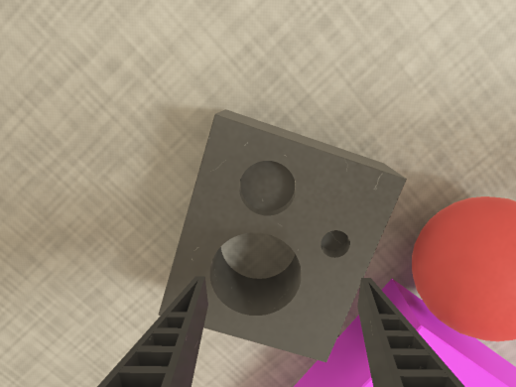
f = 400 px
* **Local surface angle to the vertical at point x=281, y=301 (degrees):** 0 degrees
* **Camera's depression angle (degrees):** 75 degrees
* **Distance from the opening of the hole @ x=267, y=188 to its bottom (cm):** 0.8 cm
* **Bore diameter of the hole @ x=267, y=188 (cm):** 2.7 cm
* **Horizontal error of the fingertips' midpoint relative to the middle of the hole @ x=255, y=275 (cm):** 1.8 cm
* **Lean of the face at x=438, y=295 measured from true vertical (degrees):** 27 degrees
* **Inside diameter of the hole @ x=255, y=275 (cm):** 4.7 cm
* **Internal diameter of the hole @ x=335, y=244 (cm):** 1.5 cm
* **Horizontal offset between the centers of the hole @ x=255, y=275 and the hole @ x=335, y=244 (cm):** 4.3 cm
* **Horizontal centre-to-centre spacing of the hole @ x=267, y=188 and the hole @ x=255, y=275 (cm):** 4.6 cm
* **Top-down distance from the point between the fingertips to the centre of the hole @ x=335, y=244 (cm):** 2.7 cm
